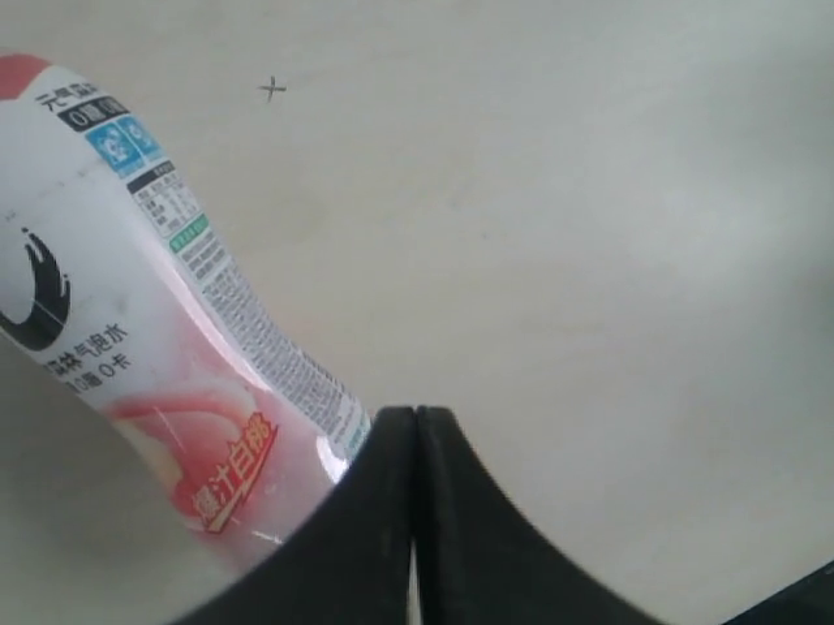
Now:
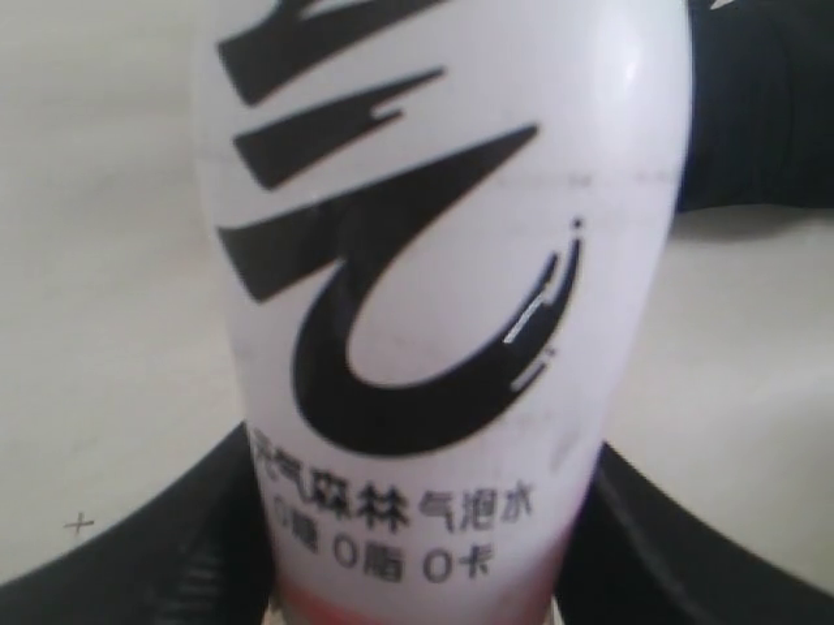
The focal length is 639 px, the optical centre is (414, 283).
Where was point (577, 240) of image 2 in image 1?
moved
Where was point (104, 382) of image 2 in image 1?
out of view
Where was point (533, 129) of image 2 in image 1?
out of view
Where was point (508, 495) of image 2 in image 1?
moved
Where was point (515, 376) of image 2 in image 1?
moved
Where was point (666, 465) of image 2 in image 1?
[774, 153]
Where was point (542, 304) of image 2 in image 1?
moved
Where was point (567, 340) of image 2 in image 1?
moved
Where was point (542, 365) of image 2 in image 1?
moved
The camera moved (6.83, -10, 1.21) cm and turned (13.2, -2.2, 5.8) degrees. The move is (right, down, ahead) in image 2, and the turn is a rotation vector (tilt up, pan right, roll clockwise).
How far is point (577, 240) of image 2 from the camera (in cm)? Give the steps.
Same point in image 1: it moved, so can't triangulate
Depth by eye: about 6.0 cm
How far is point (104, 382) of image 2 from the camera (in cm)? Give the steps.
Same point in image 1: out of view, so can't triangulate
Depth by eye: about 24.3 cm
